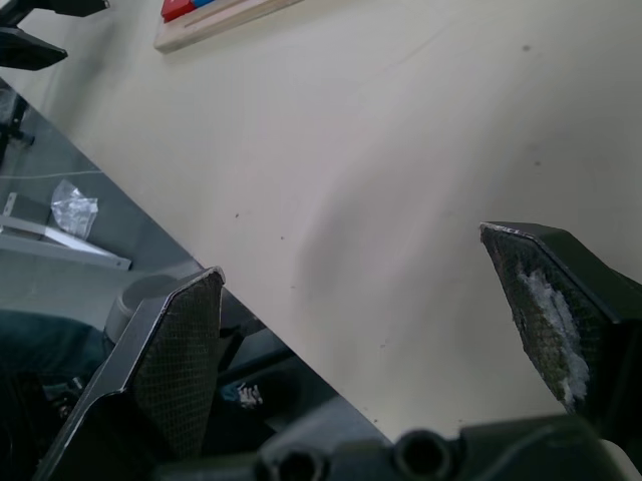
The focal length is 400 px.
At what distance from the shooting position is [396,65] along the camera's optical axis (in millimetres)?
157

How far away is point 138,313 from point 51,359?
3.308ft

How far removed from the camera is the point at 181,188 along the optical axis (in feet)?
0.681

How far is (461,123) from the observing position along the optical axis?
13.8 centimetres

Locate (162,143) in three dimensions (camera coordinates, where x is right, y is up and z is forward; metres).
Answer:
(-0.089, 0.056, 0.227)

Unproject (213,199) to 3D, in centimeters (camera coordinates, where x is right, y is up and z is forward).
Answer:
(-5.0, 2.0, 19.3)

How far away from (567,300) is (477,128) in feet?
0.277

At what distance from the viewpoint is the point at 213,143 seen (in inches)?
8.06

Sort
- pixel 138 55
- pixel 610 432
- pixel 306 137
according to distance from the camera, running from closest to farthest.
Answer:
pixel 610 432 → pixel 306 137 → pixel 138 55

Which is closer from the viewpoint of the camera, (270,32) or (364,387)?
(364,387)

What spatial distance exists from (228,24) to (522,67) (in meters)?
0.164

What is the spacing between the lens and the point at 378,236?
14.3 centimetres

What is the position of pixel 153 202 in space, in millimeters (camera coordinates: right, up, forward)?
(-88, 20, 215)

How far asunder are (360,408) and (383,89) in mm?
120

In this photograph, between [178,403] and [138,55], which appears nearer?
[178,403]

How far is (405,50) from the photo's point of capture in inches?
6.15

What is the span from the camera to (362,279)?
0.466ft

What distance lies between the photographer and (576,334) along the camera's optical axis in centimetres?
6.6

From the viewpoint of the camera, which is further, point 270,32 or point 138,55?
point 138,55

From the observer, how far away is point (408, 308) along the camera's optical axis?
131 millimetres

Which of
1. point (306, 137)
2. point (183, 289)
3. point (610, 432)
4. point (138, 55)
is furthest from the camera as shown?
point (138, 55)

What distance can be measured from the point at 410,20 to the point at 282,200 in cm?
9.0

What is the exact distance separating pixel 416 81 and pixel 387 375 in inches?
4.26
